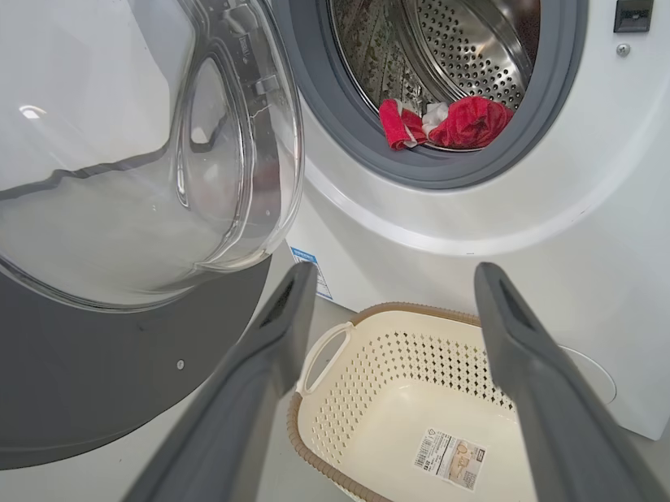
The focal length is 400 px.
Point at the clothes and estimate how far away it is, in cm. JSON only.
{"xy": [448, 124], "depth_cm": 47.1}
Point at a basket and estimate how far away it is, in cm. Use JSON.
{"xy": [367, 396], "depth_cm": 57.3}
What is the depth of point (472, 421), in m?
0.54
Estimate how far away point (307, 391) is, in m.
0.47
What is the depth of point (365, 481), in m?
0.50
